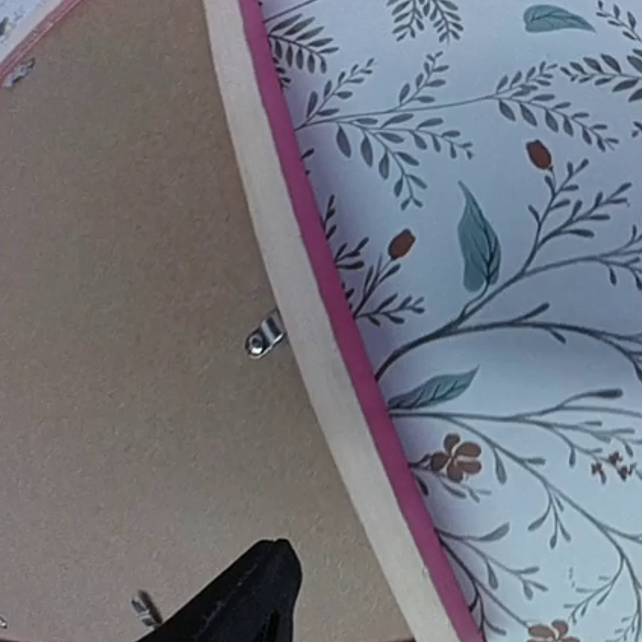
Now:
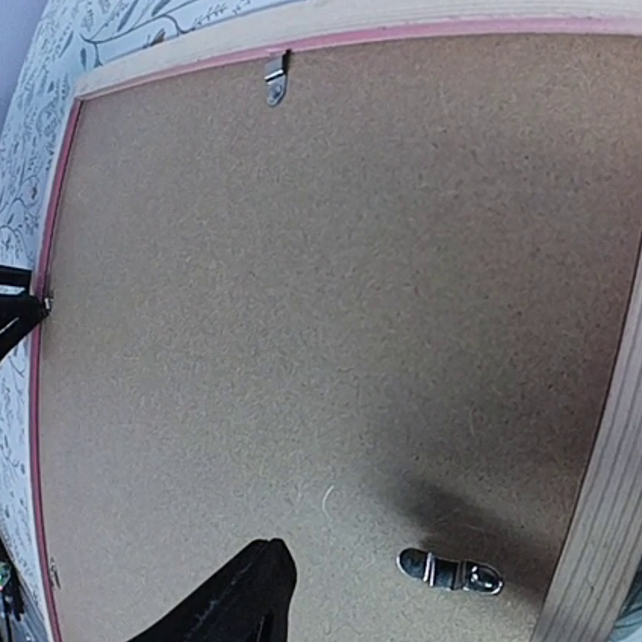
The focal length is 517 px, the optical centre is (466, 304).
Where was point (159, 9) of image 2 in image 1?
out of view
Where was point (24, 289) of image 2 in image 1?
out of view
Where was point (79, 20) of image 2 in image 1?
out of view
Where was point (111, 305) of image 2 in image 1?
out of view
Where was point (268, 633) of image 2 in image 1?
on the gripper
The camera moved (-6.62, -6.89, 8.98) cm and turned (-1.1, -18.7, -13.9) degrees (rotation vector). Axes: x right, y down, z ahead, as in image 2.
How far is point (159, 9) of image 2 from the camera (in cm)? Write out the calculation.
Same point in image 1: out of view, so can't triangulate
Depth by eye: about 21.5 cm
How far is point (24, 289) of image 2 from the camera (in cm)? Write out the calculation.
Same point in image 1: out of view, so can't triangulate
Depth by eye: about 23.5 cm
